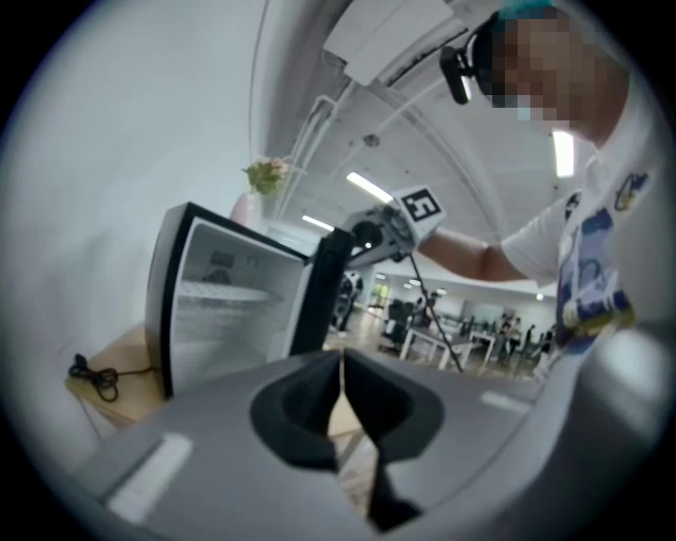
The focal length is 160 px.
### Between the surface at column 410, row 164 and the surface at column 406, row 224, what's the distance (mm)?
Somewhere around 3156 millimeters.

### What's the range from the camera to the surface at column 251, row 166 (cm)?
Estimated at 44.7 centimeters.

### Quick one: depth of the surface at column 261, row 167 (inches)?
Estimated at 17.5 inches.

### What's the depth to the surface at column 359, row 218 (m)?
Roughly 0.261 meters.

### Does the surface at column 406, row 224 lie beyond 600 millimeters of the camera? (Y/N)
N

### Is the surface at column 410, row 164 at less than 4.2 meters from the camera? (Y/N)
Y

